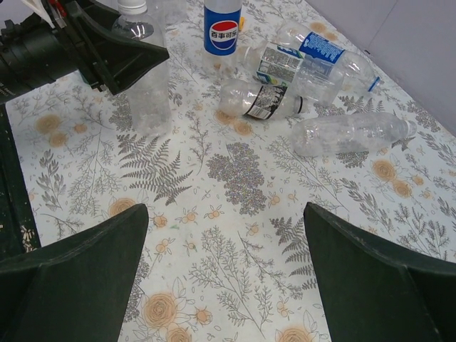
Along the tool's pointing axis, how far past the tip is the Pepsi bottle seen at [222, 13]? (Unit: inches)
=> 14.7 in
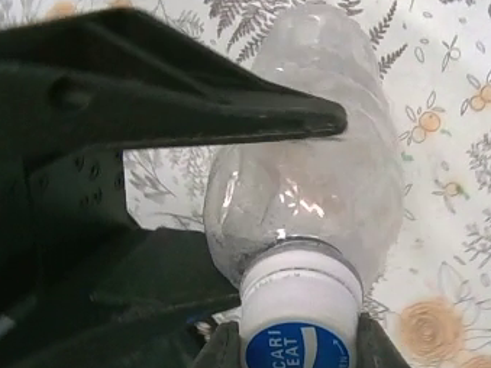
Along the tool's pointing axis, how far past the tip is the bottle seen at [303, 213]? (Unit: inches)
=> 1.0 in
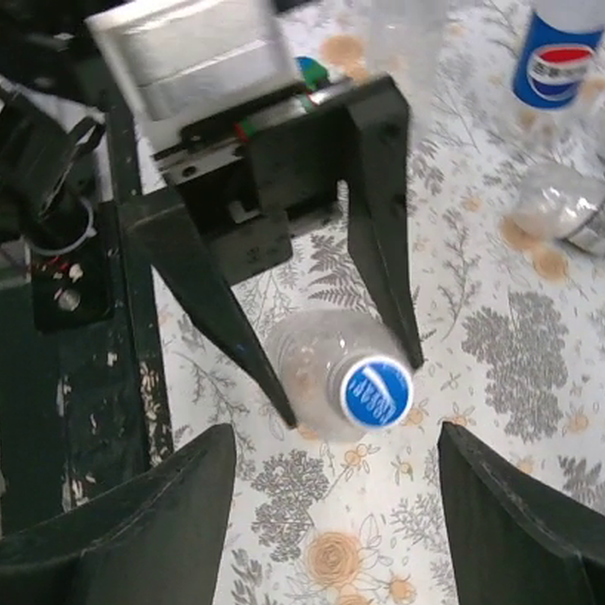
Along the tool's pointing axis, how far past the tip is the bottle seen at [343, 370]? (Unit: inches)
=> 2.3 in
